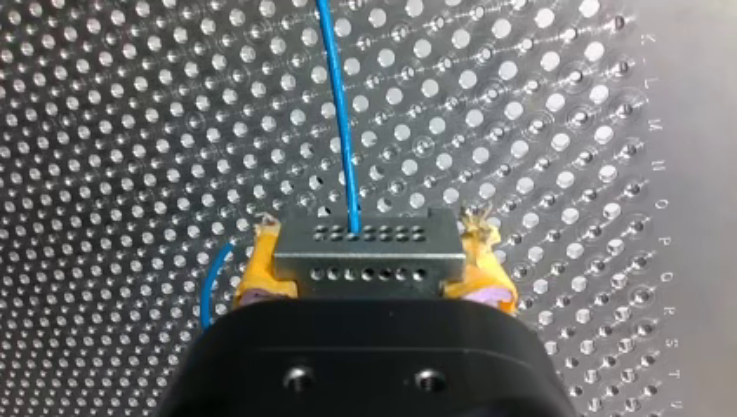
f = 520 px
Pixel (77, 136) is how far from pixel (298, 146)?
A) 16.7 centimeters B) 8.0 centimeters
A)
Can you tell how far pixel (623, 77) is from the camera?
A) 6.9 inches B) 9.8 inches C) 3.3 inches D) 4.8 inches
B)
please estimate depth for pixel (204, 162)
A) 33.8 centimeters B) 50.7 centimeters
A)
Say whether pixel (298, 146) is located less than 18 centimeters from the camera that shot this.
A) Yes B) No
B)
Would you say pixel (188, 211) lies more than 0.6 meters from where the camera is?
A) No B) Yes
A)
